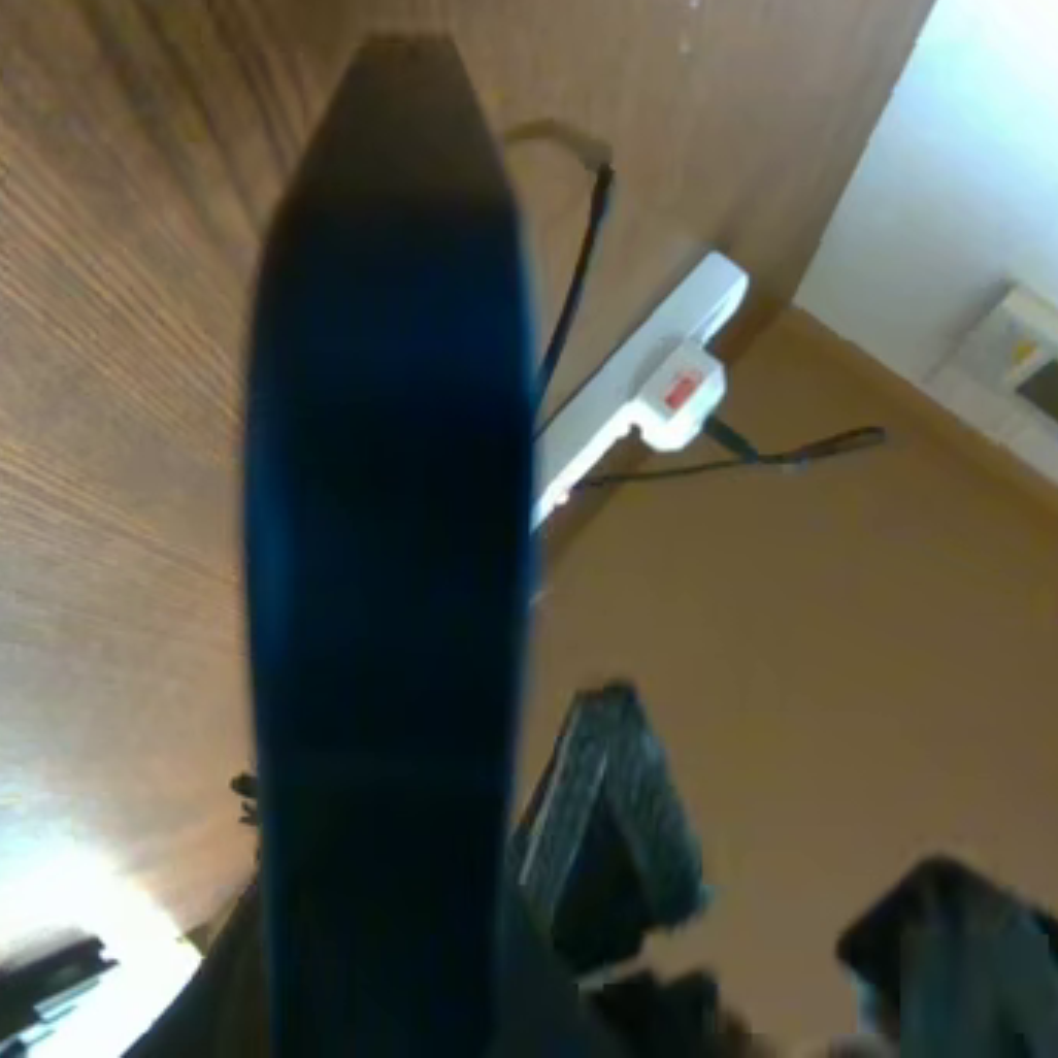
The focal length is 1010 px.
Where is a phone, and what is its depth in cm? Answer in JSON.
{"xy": [391, 533], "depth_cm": 5.0}
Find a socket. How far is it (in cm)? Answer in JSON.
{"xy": [645, 403], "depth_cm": 54.7}
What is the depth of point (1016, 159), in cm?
62.0
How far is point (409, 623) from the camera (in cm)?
5.2
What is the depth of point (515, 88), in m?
0.273
